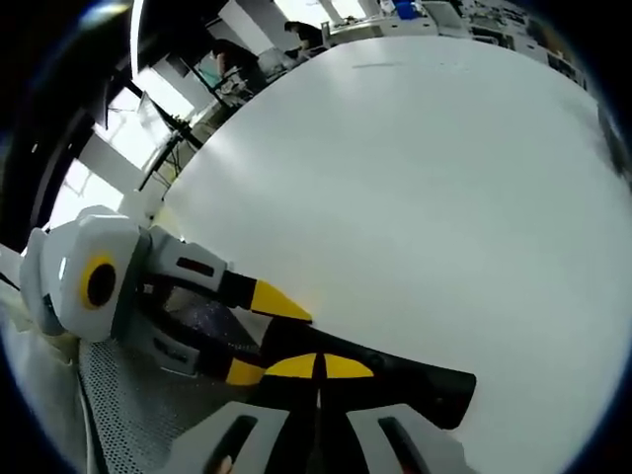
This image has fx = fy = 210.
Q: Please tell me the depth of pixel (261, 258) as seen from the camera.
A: Roughly 0.211 metres
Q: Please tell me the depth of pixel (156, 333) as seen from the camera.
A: Roughly 0.105 metres
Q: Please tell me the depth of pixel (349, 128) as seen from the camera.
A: Roughly 0.244 metres
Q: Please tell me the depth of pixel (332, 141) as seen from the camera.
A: Roughly 0.246 metres
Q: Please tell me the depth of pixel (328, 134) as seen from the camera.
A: Roughly 0.257 metres
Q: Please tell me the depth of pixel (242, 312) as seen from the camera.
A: Roughly 0.193 metres
